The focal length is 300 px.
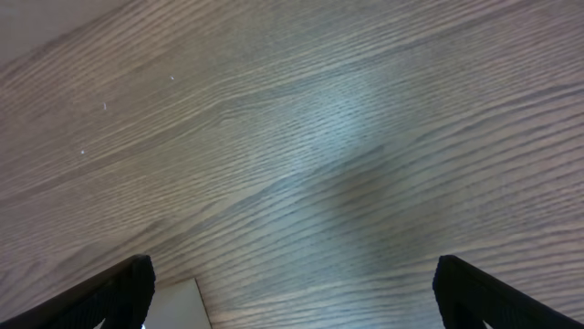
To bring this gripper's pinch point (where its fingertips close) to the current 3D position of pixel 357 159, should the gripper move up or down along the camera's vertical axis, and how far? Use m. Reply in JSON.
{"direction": "up", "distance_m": 0.039}

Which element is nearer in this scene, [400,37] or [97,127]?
[400,37]

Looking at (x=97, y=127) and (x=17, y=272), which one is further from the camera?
(x=17, y=272)

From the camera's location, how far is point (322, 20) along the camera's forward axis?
30.4cm

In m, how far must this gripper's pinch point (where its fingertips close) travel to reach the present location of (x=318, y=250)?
0.23

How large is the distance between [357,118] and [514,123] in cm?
14.4

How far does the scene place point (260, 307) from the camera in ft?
1.06

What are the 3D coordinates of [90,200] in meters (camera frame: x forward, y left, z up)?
(0.361, 0.244, -0.046)

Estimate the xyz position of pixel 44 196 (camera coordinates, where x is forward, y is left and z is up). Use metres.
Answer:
(0.374, 0.313, -0.042)

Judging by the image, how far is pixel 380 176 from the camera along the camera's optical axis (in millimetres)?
297

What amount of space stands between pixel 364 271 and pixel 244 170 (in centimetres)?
16.5

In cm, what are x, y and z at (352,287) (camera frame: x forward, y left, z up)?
(30.5, -6.6, -12.8)

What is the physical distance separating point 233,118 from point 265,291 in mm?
192

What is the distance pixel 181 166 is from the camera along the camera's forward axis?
1.108 feet

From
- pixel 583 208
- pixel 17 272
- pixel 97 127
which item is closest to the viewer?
pixel 583 208

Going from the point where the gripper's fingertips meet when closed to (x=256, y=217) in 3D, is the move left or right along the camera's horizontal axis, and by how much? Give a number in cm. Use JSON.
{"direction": "left", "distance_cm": 3.5}

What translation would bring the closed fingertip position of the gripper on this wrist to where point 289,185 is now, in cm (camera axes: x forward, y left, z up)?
(22.0, -0.1, 1.2)

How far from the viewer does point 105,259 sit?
0.36 m

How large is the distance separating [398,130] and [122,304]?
0.27 metres

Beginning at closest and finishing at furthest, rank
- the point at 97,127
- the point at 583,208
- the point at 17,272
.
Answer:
the point at 583,208
the point at 97,127
the point at 17,272

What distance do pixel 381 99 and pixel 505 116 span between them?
114mm

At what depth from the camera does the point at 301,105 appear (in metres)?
0.31

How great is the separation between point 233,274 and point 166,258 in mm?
83

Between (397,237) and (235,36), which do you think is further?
(235,36)

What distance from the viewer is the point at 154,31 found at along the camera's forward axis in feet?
1.11

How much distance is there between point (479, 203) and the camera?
28.1 centimetres

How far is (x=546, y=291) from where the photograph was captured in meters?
0.27
